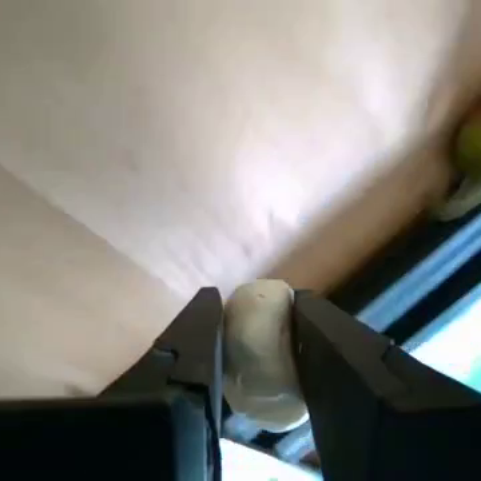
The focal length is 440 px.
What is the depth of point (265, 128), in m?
0.133
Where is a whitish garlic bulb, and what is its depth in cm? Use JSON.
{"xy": [257, 350], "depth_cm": 9.9}
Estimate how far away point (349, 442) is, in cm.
6.9
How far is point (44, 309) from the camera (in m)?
0.140
